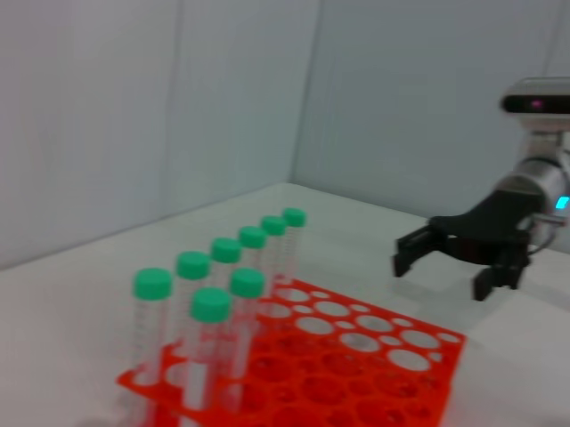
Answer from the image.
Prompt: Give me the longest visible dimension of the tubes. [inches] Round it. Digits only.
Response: 3

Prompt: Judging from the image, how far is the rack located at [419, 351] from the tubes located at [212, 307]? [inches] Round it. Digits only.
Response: 7

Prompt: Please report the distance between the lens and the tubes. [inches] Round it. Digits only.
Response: 11

